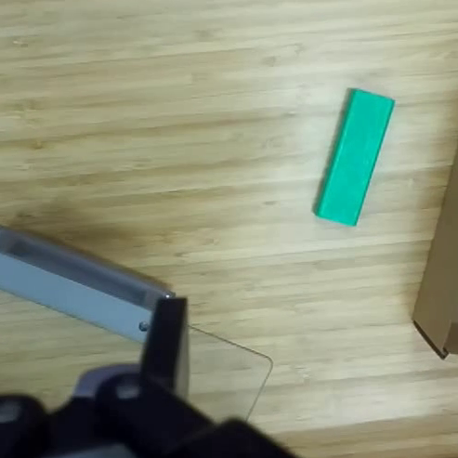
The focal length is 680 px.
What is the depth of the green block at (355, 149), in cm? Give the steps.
True span ~ 9.0 cm
Edges: (334, 220), (373, 94)
Apparent span = sqrt((373 - 334)**2 + (220 - 94)**2) = 132 px
Depth = focal length * true span / apparent span = 680 * 9.0 / 132 = 46.4 cm
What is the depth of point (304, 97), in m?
0.473
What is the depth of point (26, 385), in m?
0.515
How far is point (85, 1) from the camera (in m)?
0.451
